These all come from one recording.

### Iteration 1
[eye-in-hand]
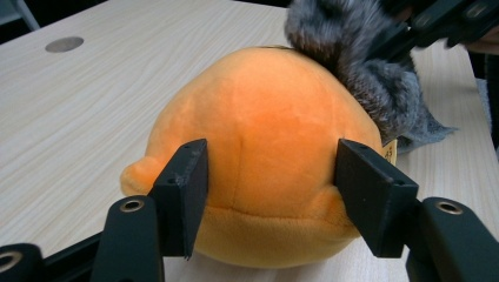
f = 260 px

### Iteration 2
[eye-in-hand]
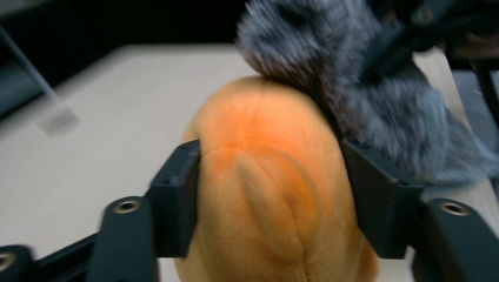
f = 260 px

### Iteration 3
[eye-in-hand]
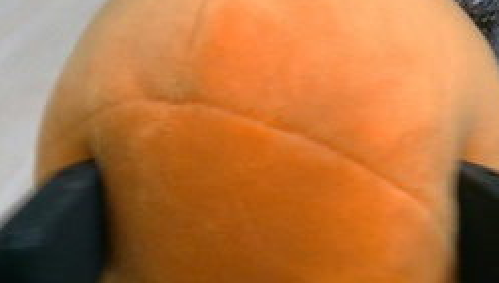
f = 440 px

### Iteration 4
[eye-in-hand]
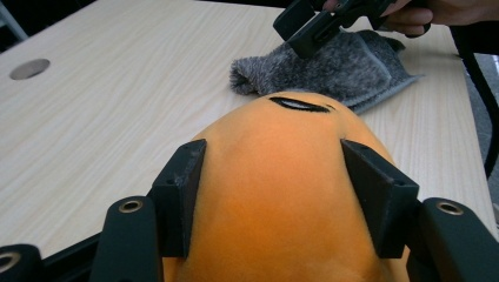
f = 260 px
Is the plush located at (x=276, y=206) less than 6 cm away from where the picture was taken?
Nope
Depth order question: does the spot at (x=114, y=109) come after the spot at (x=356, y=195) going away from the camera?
Yep
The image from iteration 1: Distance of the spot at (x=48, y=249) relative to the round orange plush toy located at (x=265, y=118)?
Somewhere around 17.1 cm.
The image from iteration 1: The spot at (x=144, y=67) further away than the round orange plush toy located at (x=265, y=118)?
Yep
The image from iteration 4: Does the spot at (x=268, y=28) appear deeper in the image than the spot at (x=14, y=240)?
Yep
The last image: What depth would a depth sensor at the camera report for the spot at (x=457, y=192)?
It's roughly 18.6 cm from the lens.
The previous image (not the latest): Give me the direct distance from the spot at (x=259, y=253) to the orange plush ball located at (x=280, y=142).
roughly 1.9 cm
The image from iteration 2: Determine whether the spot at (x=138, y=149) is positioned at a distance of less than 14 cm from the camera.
Nope
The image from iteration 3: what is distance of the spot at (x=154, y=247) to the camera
Roughly 7.7 cm.
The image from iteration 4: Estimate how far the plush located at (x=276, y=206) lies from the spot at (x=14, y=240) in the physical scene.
My estimate is 22.0 cm.
